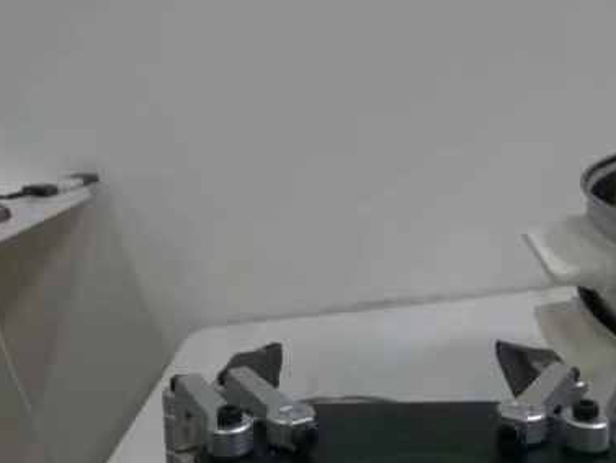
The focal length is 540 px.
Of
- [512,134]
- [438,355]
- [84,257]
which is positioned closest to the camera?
[438,355]

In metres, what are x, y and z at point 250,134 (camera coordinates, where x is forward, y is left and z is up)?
(0.671, 0.068, 0.118)

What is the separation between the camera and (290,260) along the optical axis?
71.5 cm

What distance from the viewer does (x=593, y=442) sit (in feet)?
0.466

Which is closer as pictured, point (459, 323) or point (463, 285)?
point (459, 323)

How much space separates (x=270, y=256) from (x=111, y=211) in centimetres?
21.3

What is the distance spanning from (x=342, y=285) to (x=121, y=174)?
0.316 m

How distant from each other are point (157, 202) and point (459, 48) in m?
0.420

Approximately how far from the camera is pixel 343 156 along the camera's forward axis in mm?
665

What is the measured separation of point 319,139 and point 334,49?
107 millimetres

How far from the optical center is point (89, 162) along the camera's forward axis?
0.709 meters

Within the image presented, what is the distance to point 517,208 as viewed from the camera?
65.7cm

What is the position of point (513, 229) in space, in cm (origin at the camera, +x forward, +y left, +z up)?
(66.6, -26.3, 0.2)

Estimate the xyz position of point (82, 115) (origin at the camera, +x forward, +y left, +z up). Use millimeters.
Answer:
(691, 276, 143)

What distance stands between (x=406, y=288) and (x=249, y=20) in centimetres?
38.3

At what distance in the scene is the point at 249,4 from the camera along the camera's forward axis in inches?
24.66

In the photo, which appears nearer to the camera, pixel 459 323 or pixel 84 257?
pixel 459 323

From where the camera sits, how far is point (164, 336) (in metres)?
0.770

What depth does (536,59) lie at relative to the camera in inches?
23.68

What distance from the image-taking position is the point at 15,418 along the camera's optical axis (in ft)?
2.755

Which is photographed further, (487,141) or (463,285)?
(463,285)

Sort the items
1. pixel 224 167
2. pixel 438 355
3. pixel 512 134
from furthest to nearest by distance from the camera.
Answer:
pixel 224 167 > pixel 512 134 > pixel 438 355

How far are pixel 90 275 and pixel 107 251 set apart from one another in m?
0.045
